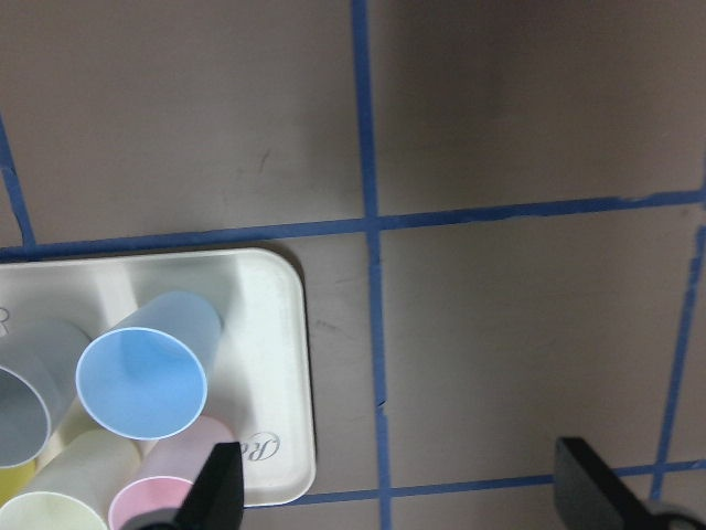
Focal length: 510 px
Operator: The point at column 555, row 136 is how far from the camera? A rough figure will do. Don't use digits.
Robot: three hundred sixty-five millimetres
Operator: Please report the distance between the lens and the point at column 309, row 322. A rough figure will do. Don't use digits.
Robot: four hundred six millimetres
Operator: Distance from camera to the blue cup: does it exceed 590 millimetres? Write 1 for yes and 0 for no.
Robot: 0
